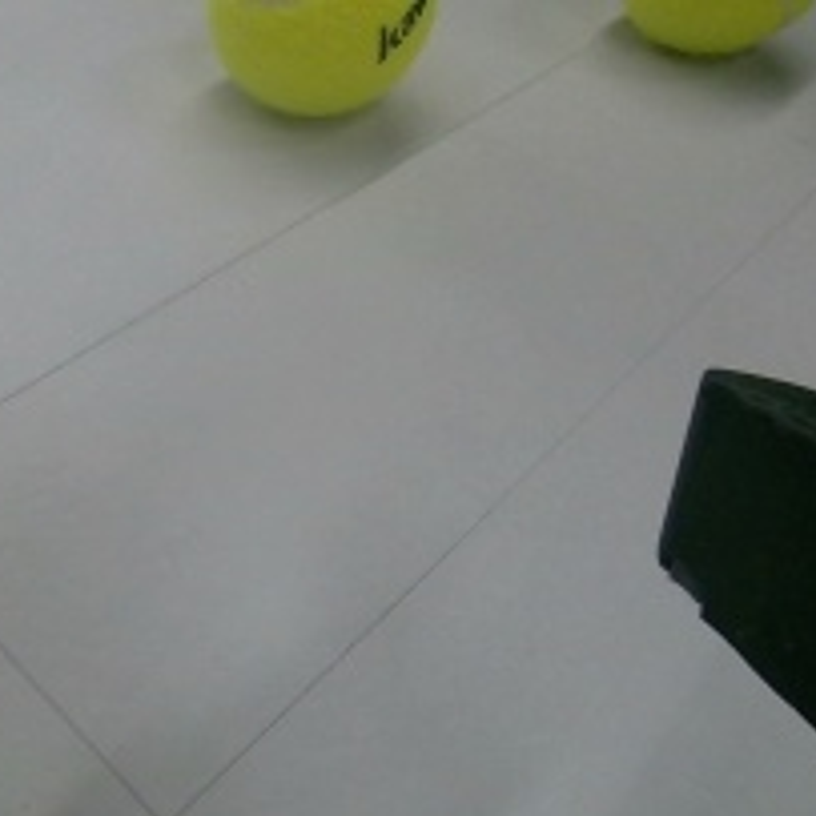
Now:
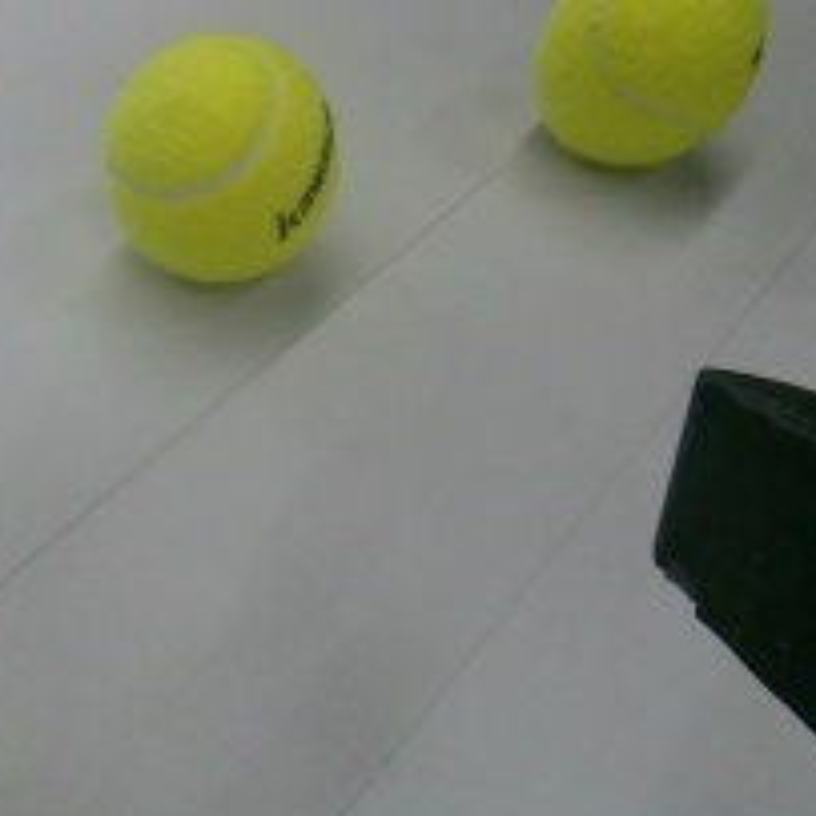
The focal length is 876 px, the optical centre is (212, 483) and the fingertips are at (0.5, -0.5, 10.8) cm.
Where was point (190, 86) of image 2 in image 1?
out of view
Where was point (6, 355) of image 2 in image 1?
[93, 164]
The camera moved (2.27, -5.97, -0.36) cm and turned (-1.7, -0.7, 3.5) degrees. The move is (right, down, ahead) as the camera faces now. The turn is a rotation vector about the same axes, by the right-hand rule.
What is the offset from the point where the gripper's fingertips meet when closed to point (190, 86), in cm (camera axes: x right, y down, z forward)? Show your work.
Same point in image 1: out of view, so can't triangulate
Depth ≈ 21.8 cm
Right of the camera = (x − centre x) × depth / focal length = (190 − 212) × 21.8 / 876 = -0.5 cm
Down from the camera = (y − centre y) × depth / focal length = (86 − 483) × 21.8 / 876 = -9.9 cm
From the fingertips = (right, down, depth) − fingertips = (-0.5, -9.9, 21.8) − (0.5, -0.5, 10.8) = (-1.0, -9.4, 11.0) cm
Between the fingers? no
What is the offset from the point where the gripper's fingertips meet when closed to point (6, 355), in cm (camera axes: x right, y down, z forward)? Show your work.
Same point in image 1: (93, 164)
Lens distortion: small
Without the rotation = (93, 164) rotated by (1.7, 0.7, -3.5) degrees = (82, 142)
Disparity in y = 142 − 355 = -213 px
Pixels from centre = 142 − 483 = -341 px
Depth = (focal length × move down − pixels from centre × move ahead) / disparity = (876 × (-5.97) − (-341) × (-0.36)) / (-213) = (-5229.72 − 122.76) / (-213) = -5352.48 / (-213) = 25.1 cm
Right of the camera = (x − centre x) × depth / focal length = (6 − 212) × 25.1 / 876 = -5.9 cm
Down from the camera = (y − centre y) × depth / focal length = (355 − 483) × 25.1 / 876 = -3.7 cm
From the fingertips = (right, down, depth) − fingertips = (-5.9, -3.7, 25.1) − (0.5, -0.5, 10.8) = (-6.4, -3.2, 14.3) cm
Between the fingers? no
